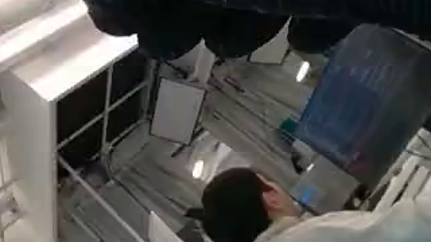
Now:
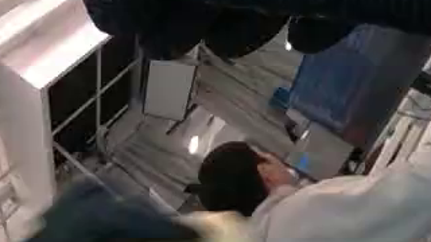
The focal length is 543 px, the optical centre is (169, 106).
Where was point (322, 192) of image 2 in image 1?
[325, 225]
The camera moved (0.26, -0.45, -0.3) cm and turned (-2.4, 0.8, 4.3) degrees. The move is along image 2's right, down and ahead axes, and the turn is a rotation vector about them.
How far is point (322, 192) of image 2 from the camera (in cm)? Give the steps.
Match in image 1: (325, 225)
Lens distortion: small
Without the rotation = (325, 225) rotated by (2.4, -0.8, -4.3) degrees = (323, 189)
Shift in y = 189 - 192 = -3 px, too small to triangulate
Depth ≈ 96.8 cm
